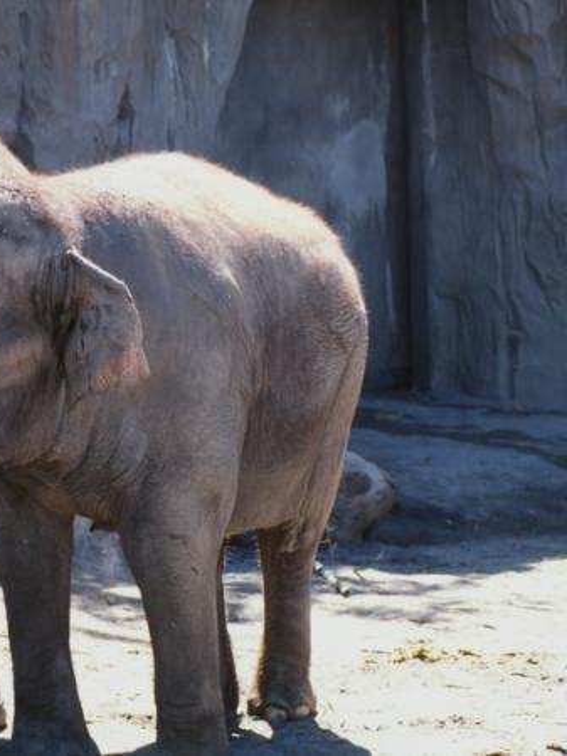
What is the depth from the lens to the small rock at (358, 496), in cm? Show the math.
Edge pixels: (361, 455), (340, 542)
Real span parallel to the image plane ≈ 35.3 cm
Apparent span = sqrt((361 - 340)^2 + (542 - 455)^2) = 89 px
Focal length ≈ 4400 px
Depth = focal length * real span / apparent span = 4400 * 35.3 / 89 = 1745.2 cm
